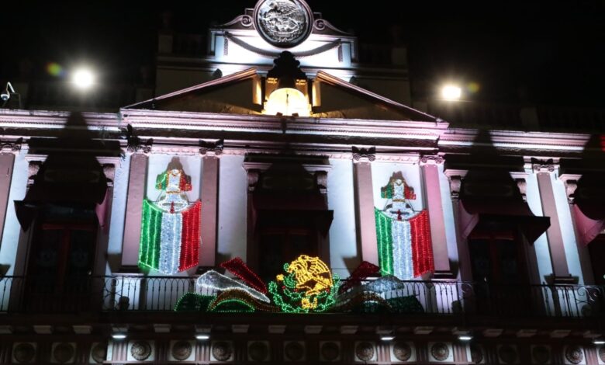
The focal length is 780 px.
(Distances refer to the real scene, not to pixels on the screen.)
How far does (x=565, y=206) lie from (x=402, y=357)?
6598mm

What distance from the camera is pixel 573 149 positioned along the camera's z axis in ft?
72.5

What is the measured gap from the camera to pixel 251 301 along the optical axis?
17.8 m

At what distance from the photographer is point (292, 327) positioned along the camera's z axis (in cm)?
1786

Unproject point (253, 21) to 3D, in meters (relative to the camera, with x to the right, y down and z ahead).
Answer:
(-1.44, -4.69, 22.72)

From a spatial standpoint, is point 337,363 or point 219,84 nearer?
point 337,363

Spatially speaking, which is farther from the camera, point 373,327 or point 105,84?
point 105,84

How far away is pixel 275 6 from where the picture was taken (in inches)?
897

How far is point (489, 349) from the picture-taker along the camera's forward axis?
18.8 m

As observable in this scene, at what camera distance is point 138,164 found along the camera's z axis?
800 inches

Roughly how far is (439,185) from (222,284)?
6.77 m

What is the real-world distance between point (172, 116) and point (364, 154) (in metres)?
5.26

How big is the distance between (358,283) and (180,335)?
433cm

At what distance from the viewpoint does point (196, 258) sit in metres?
19.2

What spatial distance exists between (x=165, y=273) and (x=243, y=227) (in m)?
2.29

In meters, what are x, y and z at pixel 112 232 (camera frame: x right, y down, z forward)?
(-4.77, 1.25, 19.52)

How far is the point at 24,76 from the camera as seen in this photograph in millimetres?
21531

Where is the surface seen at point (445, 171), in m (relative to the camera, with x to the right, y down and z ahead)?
(3.90, -0.31, 21.22)

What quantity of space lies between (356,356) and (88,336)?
6234mm

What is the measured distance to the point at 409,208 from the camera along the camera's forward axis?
2072 cm
